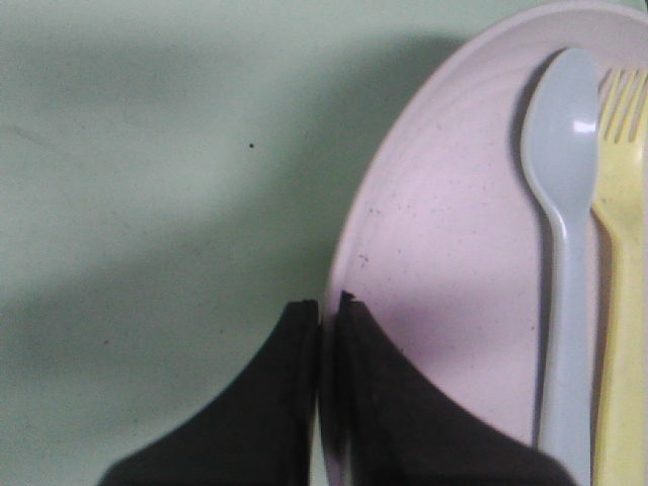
When the surface at (583, 374) and the surface at (159, 260) are compared by distance to the camera, the closer is the surface at (159, 260).
Depth comparison of the surface at (522, 208) and the surface at (448, 61): the farther is the surface at (522, 208).
The distance between the camera and the surface at (214, 95) comes out to 7.3 inches.
The distance between the lens and the surface at (351, 120) is 8.2 inches.
From the surface at (159, 260) to the surface at (448, 61) it is 4.4 inches.
From the lens, the surface at (599, 194) is about 8.1 inches away.
The 3D distance between the surface at (583, 374) and the surface at (599, 194) comes to 2.9 inches.
The real-world distance between the surface at (214, 95) and the surface at (351, 120) is approximately 2.2 inches.
